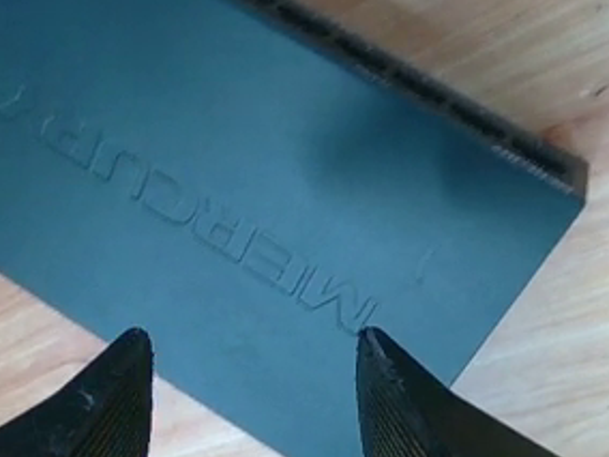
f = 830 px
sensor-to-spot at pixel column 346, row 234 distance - 186 mm.
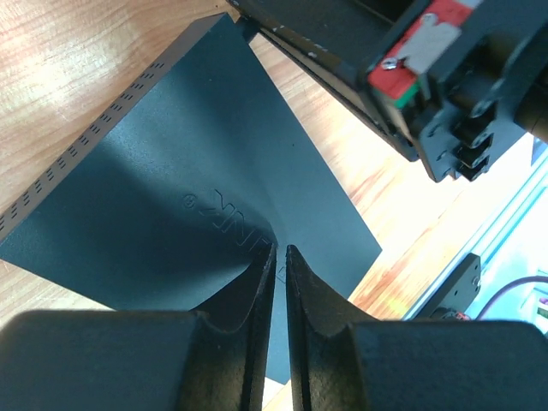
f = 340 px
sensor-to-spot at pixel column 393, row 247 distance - 262 mm.
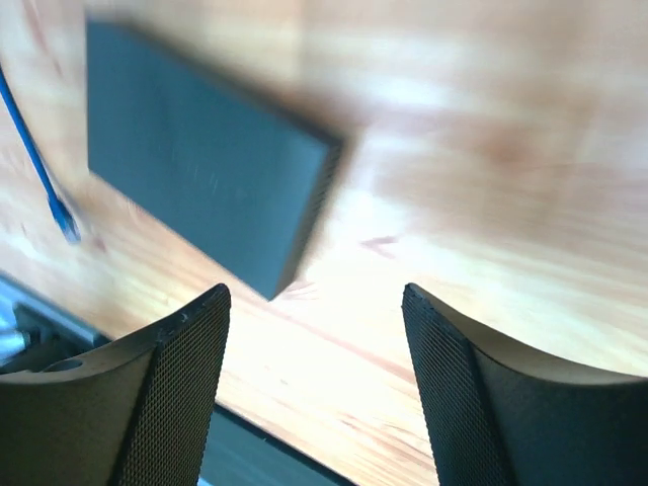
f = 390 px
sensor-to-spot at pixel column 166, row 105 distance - 208 mm.
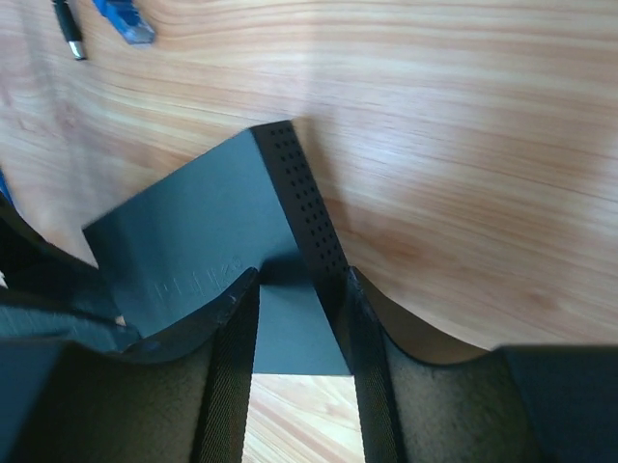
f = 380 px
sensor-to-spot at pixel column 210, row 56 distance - 161 mm.
